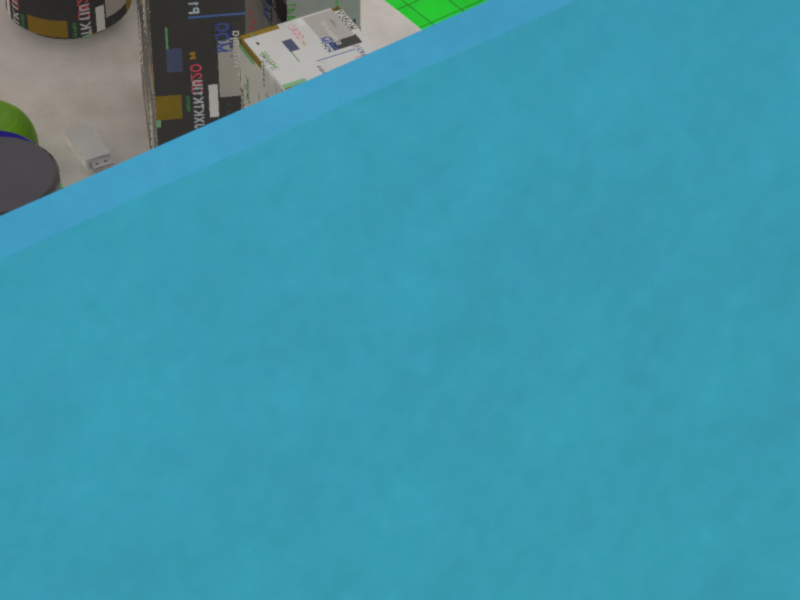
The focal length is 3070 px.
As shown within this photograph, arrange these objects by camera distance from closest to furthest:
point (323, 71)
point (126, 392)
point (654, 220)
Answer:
1. point (126, 392)
2. point (654, 220)
3. point (323, 71)

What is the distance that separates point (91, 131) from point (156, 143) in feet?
0.522

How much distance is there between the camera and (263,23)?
2.081 meters

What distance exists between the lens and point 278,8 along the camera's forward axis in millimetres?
2043

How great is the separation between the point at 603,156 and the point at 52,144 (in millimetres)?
877

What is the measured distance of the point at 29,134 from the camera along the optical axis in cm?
199.6

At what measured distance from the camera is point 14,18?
7.067ft

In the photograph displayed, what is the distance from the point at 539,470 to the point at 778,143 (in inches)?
6.91

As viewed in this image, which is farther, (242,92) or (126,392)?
(242,92)

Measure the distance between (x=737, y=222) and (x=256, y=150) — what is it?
0.293 meters

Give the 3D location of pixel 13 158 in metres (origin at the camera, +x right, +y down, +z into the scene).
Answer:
(-0.193, -0.071, 1.533)

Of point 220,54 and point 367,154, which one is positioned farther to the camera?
point 220,54

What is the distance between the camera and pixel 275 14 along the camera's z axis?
6.732 feet

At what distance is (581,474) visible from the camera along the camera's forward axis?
1360 mm

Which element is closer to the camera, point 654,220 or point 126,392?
point 126,392

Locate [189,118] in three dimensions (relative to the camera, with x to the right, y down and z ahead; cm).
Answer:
(-12.9, -11.1, 187.8)

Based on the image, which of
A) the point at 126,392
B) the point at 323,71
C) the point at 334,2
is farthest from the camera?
the point at 334,2

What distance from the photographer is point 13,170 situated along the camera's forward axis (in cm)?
152.6

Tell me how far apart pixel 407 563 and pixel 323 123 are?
0.851ft

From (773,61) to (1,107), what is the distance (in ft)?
2.712

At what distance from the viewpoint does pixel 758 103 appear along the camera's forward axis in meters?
1.290

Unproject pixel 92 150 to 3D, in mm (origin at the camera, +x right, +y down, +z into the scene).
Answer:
(-205, -99, 2042)

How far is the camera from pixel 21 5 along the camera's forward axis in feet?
7.012
